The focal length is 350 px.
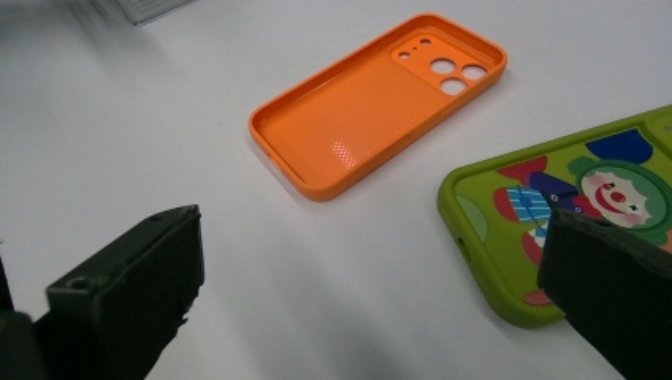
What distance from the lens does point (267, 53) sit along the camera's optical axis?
0.827 ft

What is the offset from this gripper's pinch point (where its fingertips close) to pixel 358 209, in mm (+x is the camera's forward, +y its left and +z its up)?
(59, -3, -3)

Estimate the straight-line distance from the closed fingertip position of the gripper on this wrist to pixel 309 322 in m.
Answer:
0.062

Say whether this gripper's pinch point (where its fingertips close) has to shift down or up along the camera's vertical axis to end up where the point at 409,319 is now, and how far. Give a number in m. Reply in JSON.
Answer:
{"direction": "down", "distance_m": 0.046}

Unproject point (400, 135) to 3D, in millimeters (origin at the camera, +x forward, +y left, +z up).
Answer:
(185, -35, 29)

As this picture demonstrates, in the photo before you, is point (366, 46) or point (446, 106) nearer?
point (446, 106)

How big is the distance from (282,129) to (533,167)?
0.135 meters

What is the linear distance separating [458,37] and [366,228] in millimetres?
154

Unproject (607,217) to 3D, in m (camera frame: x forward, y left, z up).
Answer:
(0.149, -0.119, -0.012)

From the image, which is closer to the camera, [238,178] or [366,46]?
[238,178]

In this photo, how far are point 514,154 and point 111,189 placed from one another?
218 mm

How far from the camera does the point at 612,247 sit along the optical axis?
0.068 meters

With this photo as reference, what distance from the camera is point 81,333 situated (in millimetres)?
54

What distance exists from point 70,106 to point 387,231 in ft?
0.789

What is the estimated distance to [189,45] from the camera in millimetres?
269

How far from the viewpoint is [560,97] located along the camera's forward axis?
0.199 meters

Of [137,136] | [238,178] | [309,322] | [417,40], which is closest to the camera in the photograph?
[309,322]

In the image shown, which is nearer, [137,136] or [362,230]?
[362,230]

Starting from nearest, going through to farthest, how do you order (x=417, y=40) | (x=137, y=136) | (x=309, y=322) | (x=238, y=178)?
(x=309, y=322) → (x=238, y=178) → (x=137, y=136) → (x=417, y=40)

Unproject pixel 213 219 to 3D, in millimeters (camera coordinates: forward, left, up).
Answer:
(177, 63, -15)

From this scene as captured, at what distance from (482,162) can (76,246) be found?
0.210 m

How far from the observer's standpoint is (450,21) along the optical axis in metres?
0.233

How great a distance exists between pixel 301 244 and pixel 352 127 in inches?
3.02

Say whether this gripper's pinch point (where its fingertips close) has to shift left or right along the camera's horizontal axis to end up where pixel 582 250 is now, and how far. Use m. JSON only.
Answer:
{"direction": "right", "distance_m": 0.046}

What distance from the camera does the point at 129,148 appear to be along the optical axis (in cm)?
21.3

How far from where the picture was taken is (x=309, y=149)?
19.5cm

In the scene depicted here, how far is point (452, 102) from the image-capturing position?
194 mm
